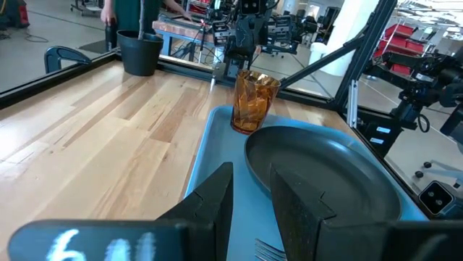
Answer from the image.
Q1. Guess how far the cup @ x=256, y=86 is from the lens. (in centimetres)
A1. 44.7

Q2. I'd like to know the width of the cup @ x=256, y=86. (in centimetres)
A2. 7.4

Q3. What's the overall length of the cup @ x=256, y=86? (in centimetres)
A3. 12.9

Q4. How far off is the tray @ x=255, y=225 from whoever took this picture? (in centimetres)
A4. 29.7

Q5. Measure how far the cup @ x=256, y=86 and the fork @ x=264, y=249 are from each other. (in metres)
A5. 0.285

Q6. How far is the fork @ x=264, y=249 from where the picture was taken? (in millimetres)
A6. 269

